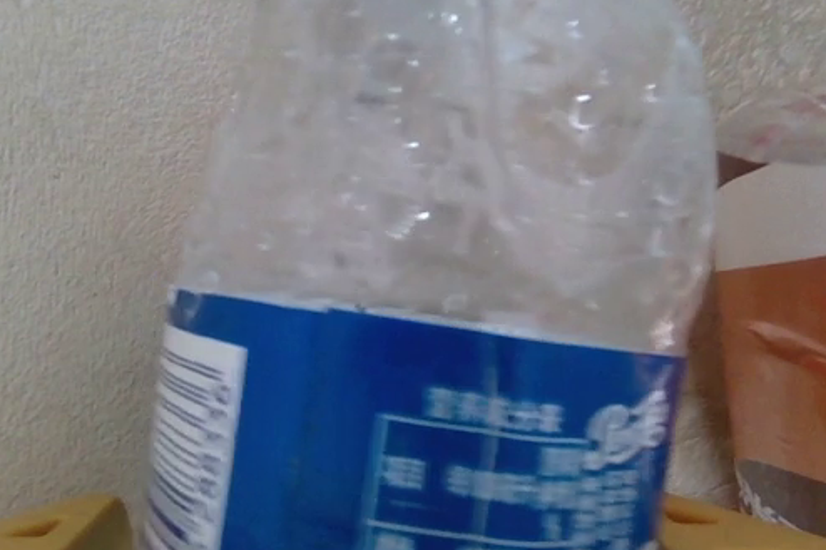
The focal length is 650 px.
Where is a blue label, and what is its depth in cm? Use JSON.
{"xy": [397, 500], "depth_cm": 5.4}
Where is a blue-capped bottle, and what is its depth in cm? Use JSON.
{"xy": [445, 258], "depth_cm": 5.8}
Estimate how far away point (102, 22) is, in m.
0.092
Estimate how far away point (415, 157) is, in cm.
6.2
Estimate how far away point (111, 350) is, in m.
0.095
